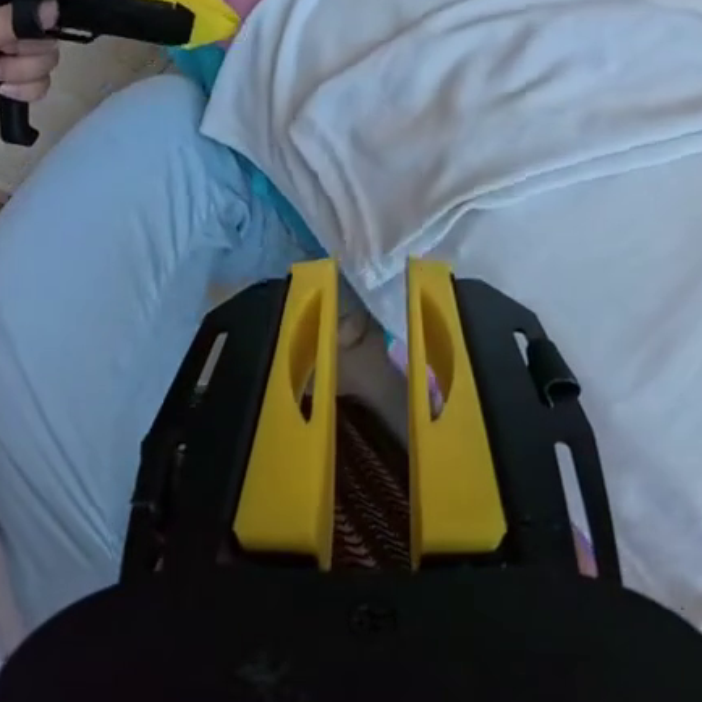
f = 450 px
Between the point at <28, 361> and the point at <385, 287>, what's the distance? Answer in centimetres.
24.7 centimeters.

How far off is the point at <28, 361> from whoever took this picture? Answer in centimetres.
27.0 centimeters.

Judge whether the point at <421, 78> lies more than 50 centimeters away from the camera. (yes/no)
No.

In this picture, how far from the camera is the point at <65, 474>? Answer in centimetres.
26.8 centimeters.

